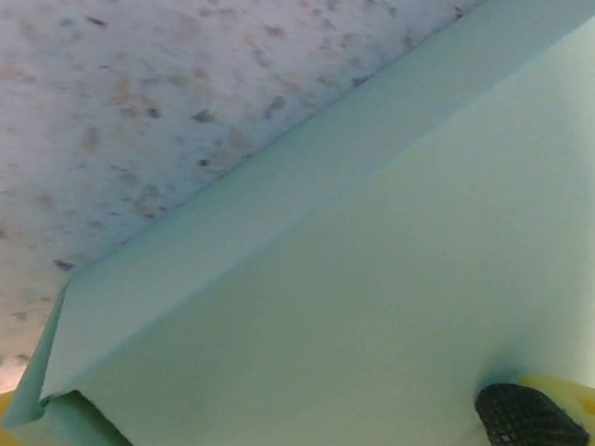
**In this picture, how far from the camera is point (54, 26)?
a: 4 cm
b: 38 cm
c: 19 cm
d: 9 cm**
d: 9 cm

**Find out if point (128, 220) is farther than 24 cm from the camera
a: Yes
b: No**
b: No

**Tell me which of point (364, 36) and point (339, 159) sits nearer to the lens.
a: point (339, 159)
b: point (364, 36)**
a: point (339, 159)

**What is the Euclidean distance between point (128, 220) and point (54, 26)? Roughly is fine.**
4 cm

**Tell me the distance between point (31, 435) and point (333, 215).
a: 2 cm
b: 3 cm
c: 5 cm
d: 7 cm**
c: 5 cm

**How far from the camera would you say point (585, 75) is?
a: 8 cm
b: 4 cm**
a: 8 cm

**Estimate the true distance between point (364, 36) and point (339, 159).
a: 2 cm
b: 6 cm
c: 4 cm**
c: 4 cm

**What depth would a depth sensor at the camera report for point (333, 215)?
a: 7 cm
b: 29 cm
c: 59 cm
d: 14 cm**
a: 7 cm

